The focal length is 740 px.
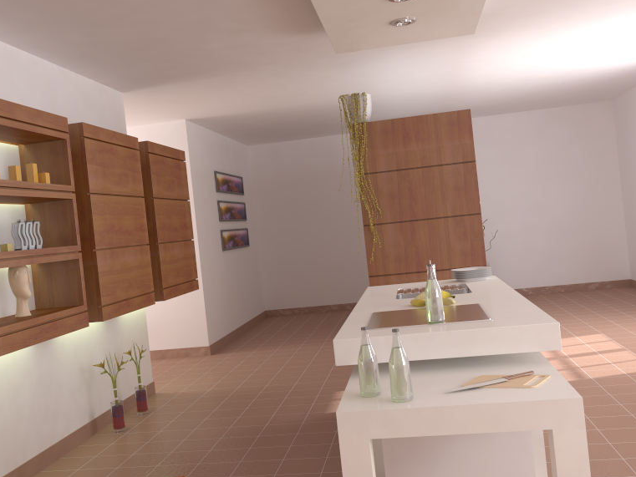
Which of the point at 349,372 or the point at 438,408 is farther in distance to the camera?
the point at 349,372

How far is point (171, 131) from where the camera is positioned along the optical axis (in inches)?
305

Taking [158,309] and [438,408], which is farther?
[158,309]

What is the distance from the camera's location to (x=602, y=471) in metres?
3.41

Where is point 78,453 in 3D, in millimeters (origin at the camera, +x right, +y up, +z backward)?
(-1472, -1318, -4499)

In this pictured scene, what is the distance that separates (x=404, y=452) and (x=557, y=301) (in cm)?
708

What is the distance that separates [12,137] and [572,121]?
810cm

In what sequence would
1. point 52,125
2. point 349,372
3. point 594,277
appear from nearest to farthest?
point 52,125, point 349,372, point 594,277

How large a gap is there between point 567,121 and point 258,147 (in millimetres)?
4253

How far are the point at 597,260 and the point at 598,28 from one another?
509 centimetres

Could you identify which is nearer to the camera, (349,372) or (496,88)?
(349,372)

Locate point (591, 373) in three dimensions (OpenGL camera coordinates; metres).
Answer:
(1.92, -0.95, -5.31)

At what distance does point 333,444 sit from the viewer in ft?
13.8

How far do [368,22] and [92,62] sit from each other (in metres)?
1.95

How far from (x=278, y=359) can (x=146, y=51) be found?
11.1 feet

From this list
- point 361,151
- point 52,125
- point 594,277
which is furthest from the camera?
point 594,277

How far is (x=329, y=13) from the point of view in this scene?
3.97 meters

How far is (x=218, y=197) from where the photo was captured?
876 centimetres

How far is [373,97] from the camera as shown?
7666 mm

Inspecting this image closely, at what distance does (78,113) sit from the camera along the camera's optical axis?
5.18m

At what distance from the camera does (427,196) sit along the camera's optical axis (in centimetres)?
574

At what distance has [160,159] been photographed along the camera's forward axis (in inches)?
224

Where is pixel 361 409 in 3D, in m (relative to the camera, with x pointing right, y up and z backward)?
(0.14, -0.54, -2.34)
